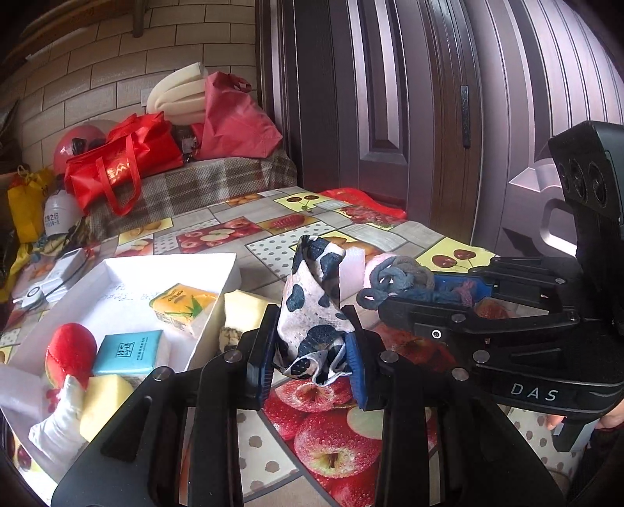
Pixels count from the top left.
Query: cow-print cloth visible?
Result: Yes.
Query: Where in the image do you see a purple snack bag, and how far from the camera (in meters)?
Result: I can't answer that: there isn't a purple snack bag in the photo.
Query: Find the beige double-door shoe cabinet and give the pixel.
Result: I'd need a view that shows the beige double-door shoe cabinet, and this one doesn't.
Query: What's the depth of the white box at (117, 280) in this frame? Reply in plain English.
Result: Judging by eye, the white box at (117, 280) is 0.299 m from the camera.
